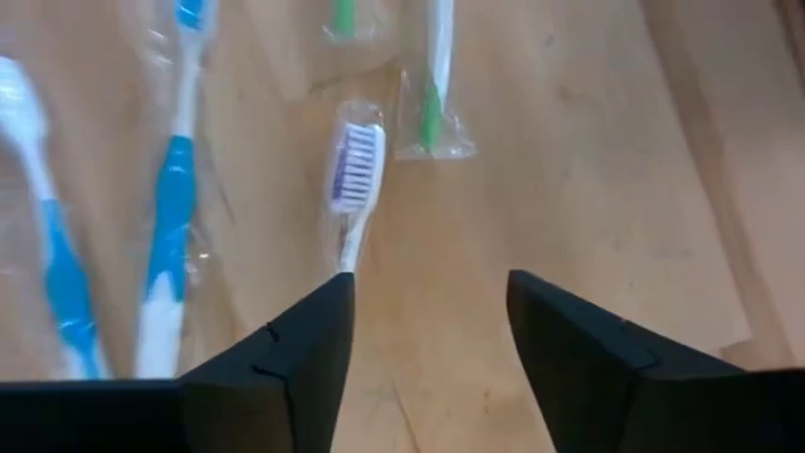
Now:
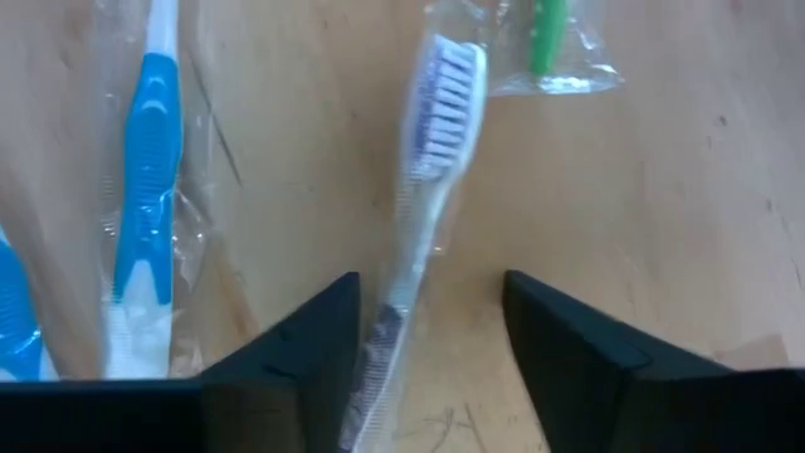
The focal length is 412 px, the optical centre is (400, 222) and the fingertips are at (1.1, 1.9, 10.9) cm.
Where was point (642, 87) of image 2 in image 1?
[500, 153]
